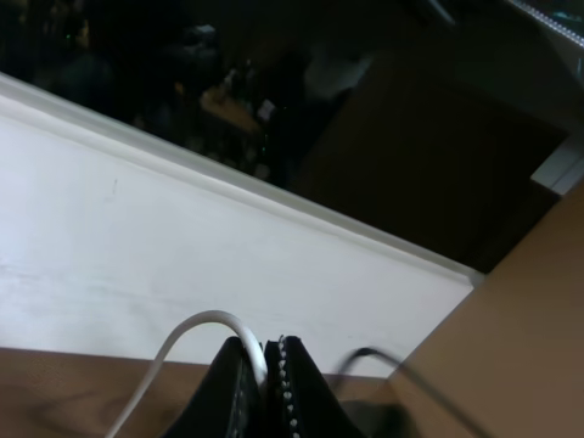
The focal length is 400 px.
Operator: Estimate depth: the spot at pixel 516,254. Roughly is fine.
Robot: Its depth is about 39in.
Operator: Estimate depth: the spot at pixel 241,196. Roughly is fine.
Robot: Its depth is about 23in.
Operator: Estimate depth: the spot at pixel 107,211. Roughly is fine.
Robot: Its depth is about 20in.
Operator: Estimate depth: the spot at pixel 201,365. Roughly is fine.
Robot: Its depth is about 30in.
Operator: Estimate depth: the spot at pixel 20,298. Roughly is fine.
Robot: Its depth is about 20in.
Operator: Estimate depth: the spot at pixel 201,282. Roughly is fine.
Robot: Its depth is about 25in.
